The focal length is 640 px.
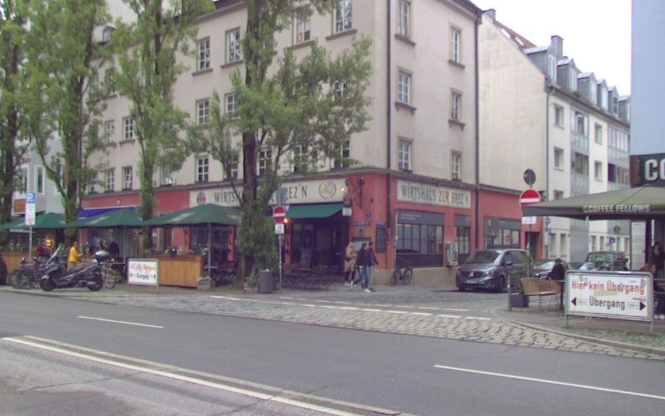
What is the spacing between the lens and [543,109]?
41.5 m

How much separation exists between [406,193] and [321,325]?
52.1 ft

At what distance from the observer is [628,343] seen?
33.3ft

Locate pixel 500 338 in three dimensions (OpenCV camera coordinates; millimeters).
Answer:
(2872, 2182, 11124)

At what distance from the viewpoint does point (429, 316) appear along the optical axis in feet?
45.9

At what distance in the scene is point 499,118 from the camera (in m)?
43.2

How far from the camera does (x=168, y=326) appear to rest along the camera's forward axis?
40.4 ft

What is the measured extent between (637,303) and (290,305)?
8766mm

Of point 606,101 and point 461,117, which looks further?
point 606,101

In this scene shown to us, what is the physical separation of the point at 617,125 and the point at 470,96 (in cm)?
2526

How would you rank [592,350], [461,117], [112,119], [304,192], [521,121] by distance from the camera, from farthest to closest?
[521,121]
[112,119]
[461,117]
[304,192]
[592,350]

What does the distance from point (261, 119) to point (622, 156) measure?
42632 millimetres

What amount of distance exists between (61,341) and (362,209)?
18.1m

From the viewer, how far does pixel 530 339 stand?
1093 centimetres

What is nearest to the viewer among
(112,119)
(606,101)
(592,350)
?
(592,350)

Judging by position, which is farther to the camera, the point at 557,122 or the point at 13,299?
the point at 557,122

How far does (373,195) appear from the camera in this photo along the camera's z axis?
26.6 m

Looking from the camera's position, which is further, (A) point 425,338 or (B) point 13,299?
(B) point 13,299

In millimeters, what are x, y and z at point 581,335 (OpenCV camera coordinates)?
(4173, 2088, 10948)

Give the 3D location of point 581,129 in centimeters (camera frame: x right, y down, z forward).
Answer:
(1828, -556, 4842)

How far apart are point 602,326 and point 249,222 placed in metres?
12.9

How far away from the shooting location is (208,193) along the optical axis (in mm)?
33198

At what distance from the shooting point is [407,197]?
28519 mm
